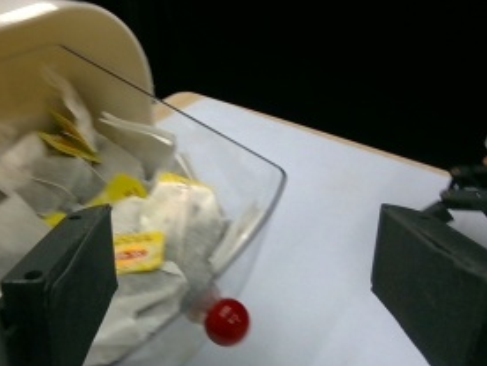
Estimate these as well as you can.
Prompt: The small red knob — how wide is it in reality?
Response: approx. 1.6 centimetres

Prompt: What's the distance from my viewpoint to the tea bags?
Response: approx. 16.6 centimetres

